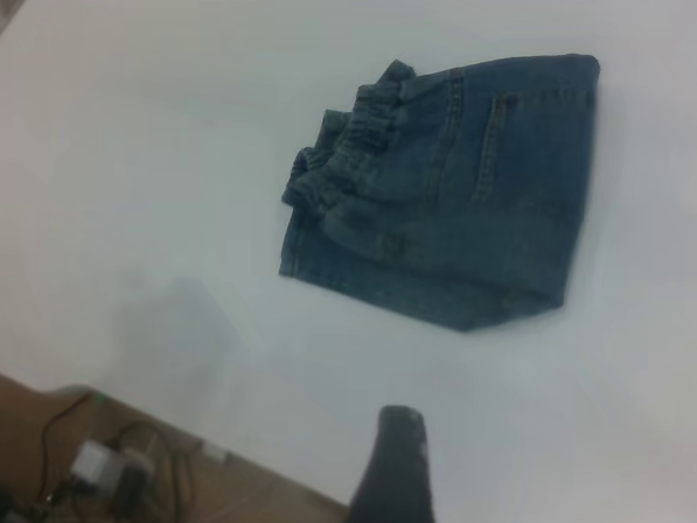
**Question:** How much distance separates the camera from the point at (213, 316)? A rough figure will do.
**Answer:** 70 cm.

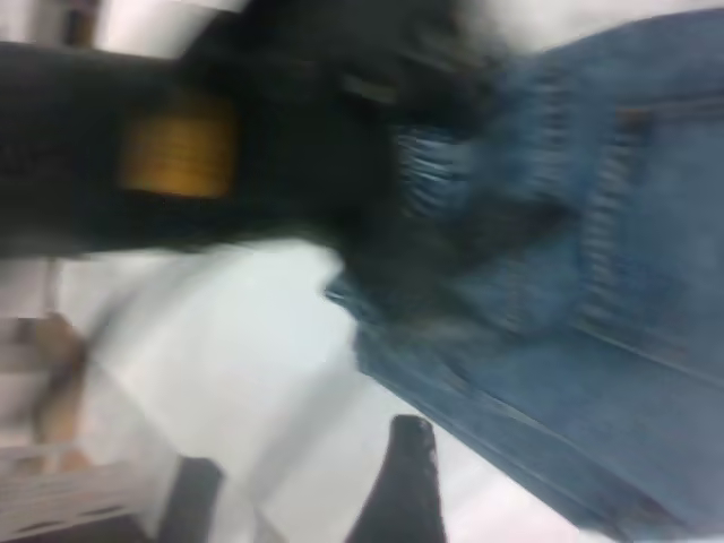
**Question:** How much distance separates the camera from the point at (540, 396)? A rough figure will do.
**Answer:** 37 cm.

